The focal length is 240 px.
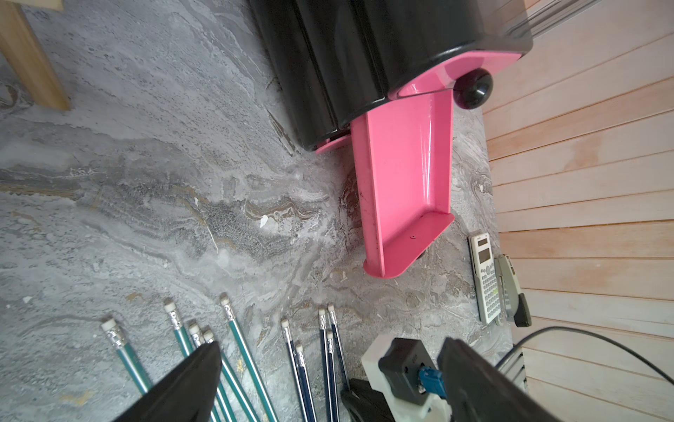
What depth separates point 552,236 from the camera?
1.845 ft

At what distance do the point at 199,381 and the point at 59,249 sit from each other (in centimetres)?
15.5

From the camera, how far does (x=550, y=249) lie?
565 mm

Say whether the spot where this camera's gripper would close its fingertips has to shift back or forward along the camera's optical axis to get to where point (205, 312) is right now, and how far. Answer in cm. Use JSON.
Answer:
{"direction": "forward", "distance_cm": 10.3}

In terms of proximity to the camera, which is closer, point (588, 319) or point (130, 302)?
point (130, 302)

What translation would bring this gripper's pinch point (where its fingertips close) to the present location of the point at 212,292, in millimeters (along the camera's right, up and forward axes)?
(-102, -12, 108)

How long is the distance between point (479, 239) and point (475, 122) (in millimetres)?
285

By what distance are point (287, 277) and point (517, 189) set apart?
2.145 feet

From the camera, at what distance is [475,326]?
1.560 feet

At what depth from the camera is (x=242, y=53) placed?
24.3 centimetres

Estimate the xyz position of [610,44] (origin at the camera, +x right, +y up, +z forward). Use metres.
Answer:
(0.571, 0.325, 0.481)

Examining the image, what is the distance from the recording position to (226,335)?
0.21 meters

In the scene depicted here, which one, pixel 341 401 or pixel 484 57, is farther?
pixel 341 401

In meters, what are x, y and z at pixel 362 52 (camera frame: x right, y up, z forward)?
(0.024, 0.118, 0.183)

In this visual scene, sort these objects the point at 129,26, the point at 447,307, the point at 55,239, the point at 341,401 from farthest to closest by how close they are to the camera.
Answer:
the point at 447,307 > the point at 341,401 > the point at 129,26 > the point at 55,239

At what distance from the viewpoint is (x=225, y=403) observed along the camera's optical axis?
0.641 feet

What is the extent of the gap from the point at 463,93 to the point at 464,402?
0.21 meters

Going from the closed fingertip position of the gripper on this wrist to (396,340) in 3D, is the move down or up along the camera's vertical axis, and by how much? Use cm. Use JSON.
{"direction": "down", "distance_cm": 4.5}

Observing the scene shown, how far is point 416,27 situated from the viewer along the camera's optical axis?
14.8 cm

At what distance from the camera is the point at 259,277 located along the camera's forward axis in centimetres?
22.8

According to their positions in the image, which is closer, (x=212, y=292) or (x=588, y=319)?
(x=212, y=292)

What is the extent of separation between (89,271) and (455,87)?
31.3cm

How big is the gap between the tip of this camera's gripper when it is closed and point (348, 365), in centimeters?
21.8

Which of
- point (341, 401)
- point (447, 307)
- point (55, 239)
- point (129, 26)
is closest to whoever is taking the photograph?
point (55, 239)

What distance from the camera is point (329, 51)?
0.20 m

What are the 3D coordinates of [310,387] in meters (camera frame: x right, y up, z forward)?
(-0.022, -0.167, 0.244)

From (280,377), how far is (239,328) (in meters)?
0.07
